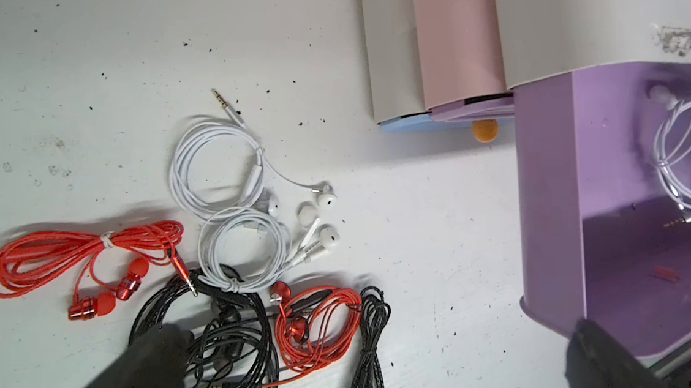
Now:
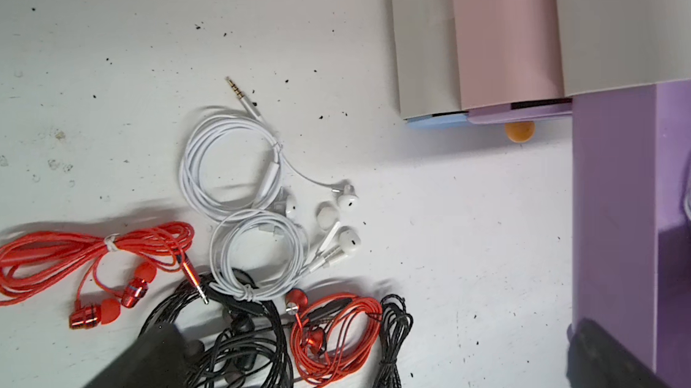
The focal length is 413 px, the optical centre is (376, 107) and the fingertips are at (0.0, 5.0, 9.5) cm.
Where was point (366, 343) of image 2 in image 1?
[347, 333]
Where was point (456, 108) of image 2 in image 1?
[420, 109]
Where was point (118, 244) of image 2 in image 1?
[113, 240]
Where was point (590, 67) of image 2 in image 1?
[523, 63]
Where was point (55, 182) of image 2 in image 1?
[55, 186]
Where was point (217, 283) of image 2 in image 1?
[206, 275]
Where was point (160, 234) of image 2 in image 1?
[152, 230]
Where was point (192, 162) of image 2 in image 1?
[180, 166]
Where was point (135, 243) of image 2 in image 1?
[129, 239]
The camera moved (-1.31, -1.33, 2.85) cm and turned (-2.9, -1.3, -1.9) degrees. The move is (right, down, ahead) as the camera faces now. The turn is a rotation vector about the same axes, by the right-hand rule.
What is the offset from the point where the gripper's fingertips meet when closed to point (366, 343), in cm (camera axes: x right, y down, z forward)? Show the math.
Same point in image 1: (347, 333)
Lens distortion: small
Without the rotation = (347, 333) rotated by (2.9, 1.3, 1.9) degrees = (350, 305)
Parallax in y = 305 − 343 = -38 px
Pixels from centre = 305 − 107 = 198 px
Depth = (focal length × move down − pixels from centre × move ahead) / parallax = (413 × (-1.33) − 198 × 2.85) / (-38) = (-549.29 − 564.3) / (-38) = -1113.59 / (-38) = 29.3 cm
Right of the camera ≈ -0.7 cm
Down from the camera ≈ 15.8 cm
Offset = (right, down, depth) − fingertips = (-0.7, 15.8, 29.3) − (0.0, 5.0, 9.5) = (-0.7, 10.8, 19.8) cm
Is that point where the fingertips would close? no
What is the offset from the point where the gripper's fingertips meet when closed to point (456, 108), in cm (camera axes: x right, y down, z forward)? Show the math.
Same point in image 1: (420, 109)
Lens distortion: small
Without the rotation = (420, 109) rotated by (2.9, 1.3, 1.9) degrees = (430, 90)
Parallax in x = 430 − 456 = -26 px
Pixels from centre = 430 − 376 = 54 px
Depth = (focal length × move right − pixels from centre × move ahead) / parallax = (413 × (-1.31) − 54 × 2.85) / (-26) = (-541.03 − 153.9) / (-26) = -694.93 / (-26) = 26.7 cm
Right of the camera = (x − centre x) × depth / focal length = (456 − 376) × 26.7 / 413 = 5.2 cm
Down from the camera = (y − centre y) × depth / focal length = (108 − 107) × 26.7 / 413 = 0.1 cm
Offset = (right, down, depth) − fingertips = (5.2, 0.1, 26.7) − (0.0, 5.0, 9.5) = (5.2, -4.9, 17.2) cm
Is that point where the fingertips would close? no
